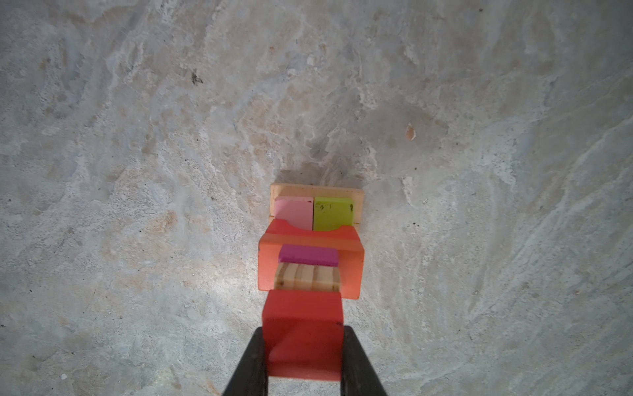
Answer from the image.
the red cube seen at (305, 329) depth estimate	82 millimeters.
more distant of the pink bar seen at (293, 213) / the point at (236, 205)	The point at (236, 205).
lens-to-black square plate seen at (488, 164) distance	Not in view.
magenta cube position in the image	(308, 256)
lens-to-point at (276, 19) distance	164 millimeters.
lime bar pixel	(332, 213)
